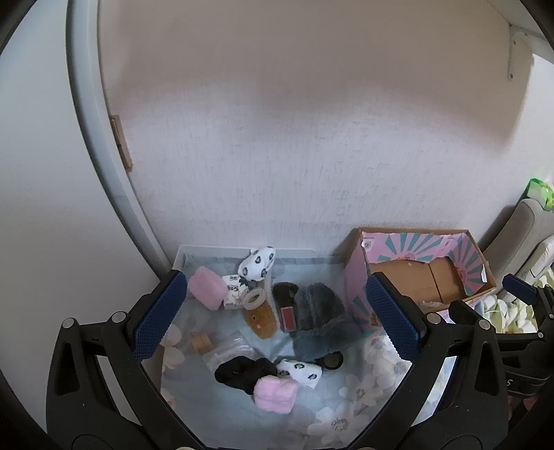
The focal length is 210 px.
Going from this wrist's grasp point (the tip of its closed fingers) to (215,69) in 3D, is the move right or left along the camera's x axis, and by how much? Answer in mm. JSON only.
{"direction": "left", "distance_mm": 68}

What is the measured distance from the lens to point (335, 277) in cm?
42.0

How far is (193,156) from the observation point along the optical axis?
0.263 m

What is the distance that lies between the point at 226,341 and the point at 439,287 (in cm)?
50.6

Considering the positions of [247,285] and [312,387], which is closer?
[312,387]

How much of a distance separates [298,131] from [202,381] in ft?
1.318

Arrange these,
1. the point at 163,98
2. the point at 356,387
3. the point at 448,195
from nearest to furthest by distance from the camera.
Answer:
the point at 163,98, the point at 356,387, the point at 448,195

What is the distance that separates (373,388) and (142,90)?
1.838ft

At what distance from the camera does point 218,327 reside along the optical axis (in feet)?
1.106

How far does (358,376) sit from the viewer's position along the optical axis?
0.898ft

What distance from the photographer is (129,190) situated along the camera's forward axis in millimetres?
273

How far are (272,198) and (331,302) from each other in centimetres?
21.2

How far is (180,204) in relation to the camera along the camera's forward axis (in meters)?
0.321

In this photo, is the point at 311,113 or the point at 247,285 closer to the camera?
the point at 311,113

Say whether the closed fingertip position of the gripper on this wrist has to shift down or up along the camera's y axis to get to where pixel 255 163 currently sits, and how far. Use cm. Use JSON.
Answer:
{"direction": "up", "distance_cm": 11.6}

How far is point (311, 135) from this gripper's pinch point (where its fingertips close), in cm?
19.8

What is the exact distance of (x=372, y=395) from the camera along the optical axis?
24.7 cm

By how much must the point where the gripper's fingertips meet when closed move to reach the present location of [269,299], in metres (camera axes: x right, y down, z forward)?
(-0.011, 0.097, 0.233)

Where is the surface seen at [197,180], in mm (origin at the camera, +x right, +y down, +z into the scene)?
(-115, -65, 291)

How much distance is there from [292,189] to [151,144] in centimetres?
21.4

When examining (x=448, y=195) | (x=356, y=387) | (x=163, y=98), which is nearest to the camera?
(x=163, y=98)

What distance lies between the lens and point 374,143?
27.0 centimetres

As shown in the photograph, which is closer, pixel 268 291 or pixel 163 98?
pixel 163 98

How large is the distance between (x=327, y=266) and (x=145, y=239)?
0.365 metres

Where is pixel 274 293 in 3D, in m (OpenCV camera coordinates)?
(-0.003, 0.125, 0.380)

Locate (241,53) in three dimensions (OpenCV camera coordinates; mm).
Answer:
(-38, -190, 176)

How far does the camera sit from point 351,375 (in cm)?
27.6
